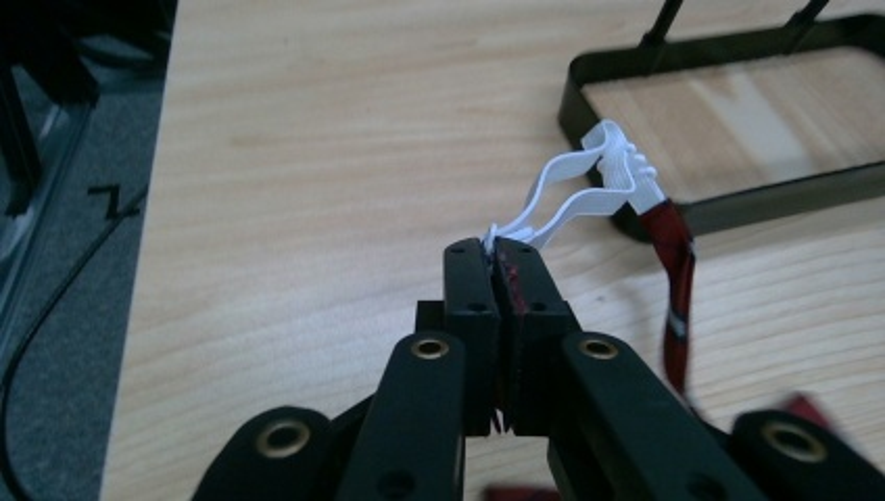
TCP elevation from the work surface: 6.7 cm
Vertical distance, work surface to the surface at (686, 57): 1.8 cm
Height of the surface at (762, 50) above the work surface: 1.6 cm
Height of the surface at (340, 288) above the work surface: 0.0 cm
